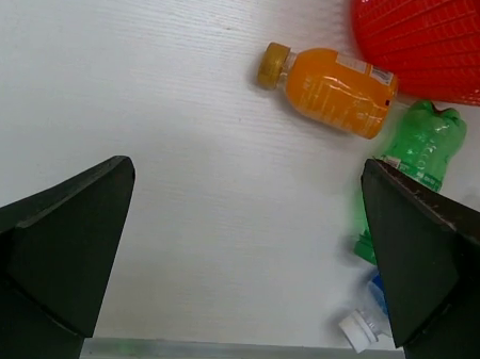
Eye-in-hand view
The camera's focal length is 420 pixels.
Query: In this image, how far are the gripper's fingertips from the green bottle at (431, 134)? Reply in plain English.
Result: Close to 282 mm.
